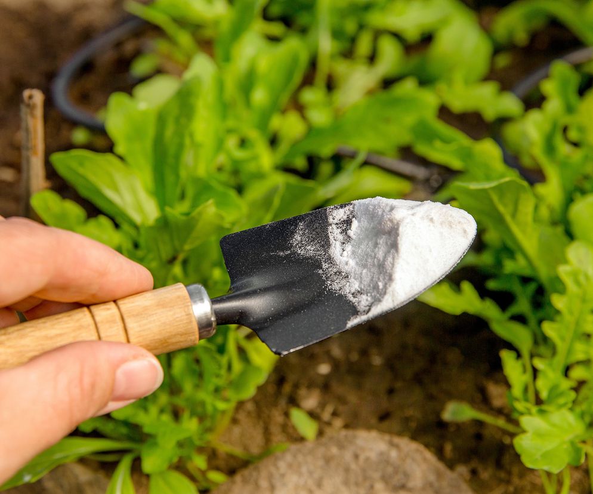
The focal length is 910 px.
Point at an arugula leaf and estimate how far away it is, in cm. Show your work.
Location: (373, 123)
Endpoints: (285, 157), (436, 98)
Span in the image = √((436 - 285)² + (157 - 98)²) = 162 px
Physical span ≈ 8.4 cm
Distance from the camera = focal length × physical span / span in the image = 910 × 8.4 / 162 = 47.2 cm
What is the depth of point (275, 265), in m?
0.350
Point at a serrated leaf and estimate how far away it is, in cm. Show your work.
Location: (107, 185)
Endpoints: (55, 153), (155, 217)
Span in the image = √((155 - 55)² + (217 - 153)²) = 119 px
Physical span ≈ 5.6 cm
Distance from the camera = focal length × physical span / span in the image = 910 × 5.6 / 119 = 42.8 cm
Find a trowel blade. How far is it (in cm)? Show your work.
Location: (337, 267)
Endpoints: (214, 305), (473, 226)
Span in the image = √((473 - 214)² + (305 - 226)²) = 271 px
Physical span ≈ 10.1 cm
Distance from the camera = focal length × physical span / span in the image = 910 × 10.1 / 271 = 33.9 cm
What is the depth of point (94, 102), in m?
0.619
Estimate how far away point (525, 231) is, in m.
0.405
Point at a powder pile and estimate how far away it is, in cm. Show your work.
Location: (386, 251)
Endpoints: (300, 255), (474, 233)
Span in the image = √((474 - 300)² + (255 - 233)²) = 175 px
Physical span ≈ 6.4 cm
Distance from the camera = focal length × physical span / span in the image = 910 × 6.4 / 175 = 33.3 cm
